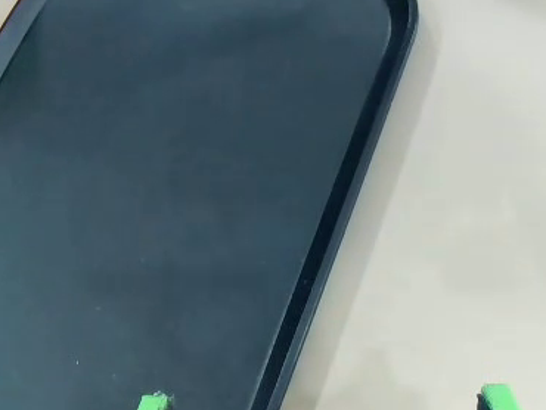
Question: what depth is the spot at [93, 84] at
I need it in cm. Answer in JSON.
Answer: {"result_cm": 30.2}

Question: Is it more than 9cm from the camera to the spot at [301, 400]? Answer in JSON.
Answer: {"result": true}

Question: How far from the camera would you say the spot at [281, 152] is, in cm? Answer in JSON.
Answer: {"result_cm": 26.0}

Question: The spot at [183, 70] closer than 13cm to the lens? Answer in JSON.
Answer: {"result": false}

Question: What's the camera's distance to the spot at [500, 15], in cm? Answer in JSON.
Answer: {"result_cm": 26.3}

